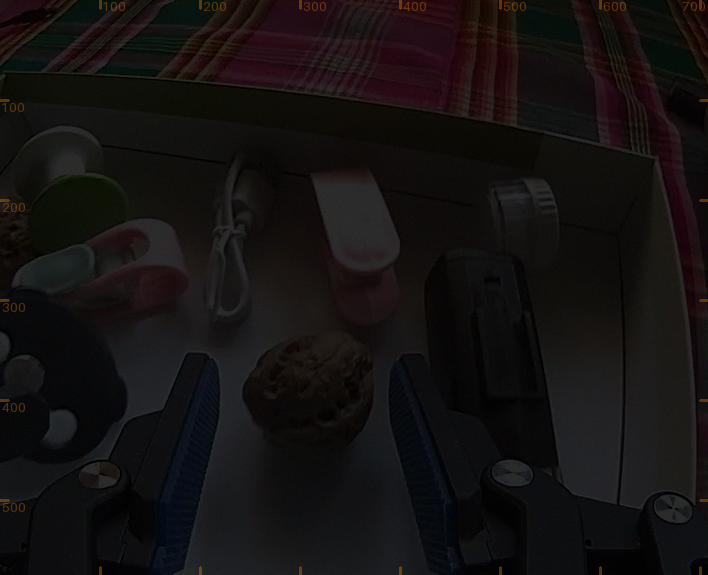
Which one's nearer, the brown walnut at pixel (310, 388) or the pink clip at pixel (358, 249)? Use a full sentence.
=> Of the brown walnut at pixel (310, 388) and the pink clip at pixel (358, 249), nearest the camera position is the brown walnut.
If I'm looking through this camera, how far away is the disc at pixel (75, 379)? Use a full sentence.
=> The disc at pixel (75, 379) sits 12.4 cm from the camera.
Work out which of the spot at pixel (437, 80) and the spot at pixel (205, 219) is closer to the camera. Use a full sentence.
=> Between the spot at pixel (437, 80) and the spot at pixel (205, 219), the one that comes first in depth is the spot at pixel (205, 219).
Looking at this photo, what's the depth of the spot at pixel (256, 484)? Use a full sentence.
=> The camera sees the spot at pixel (256, 484) at a depth of 12.9 cm.
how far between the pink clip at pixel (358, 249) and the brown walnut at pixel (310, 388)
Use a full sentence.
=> The distance of the pink clip at pixel (358, 249) from the brown walnut at pixel (310, 388) is about 3.9 cm.
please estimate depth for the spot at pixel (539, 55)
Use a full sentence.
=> The spot at pixel (539, 55) appears at a camera distance of 24.0 cm.
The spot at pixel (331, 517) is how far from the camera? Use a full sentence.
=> The camera sees the spot at pixel (331, 517) at a depth of 12.5 cm.
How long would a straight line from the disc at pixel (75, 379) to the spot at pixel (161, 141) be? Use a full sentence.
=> As the crow flies, the disc at pixel (75, 379) to the spot at pixel (161, 141) is 9.9 cm.
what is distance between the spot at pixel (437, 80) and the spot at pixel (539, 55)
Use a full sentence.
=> The direct distance between the spot at pixel (437, 80) and the spot at pixel (539, 55) works out to 6.0 cm.
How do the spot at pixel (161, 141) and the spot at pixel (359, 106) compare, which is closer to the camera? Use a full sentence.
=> Weighing the spot at pixel (161, 141) against the spot at pixel (359, 106) for camera distance, the nearer is the spot at pixel (359, 106).
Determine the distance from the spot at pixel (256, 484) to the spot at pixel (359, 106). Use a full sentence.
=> The distance of the spot at pixel (256, 484) from the spot at pixel (359, 106) is about 11.0 cm.
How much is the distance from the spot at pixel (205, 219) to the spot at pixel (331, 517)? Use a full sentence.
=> In the real scene, the spot at pixel (205, 219) and the spot at pixel (331, 517) are separated by 10.2 cm, point to point.
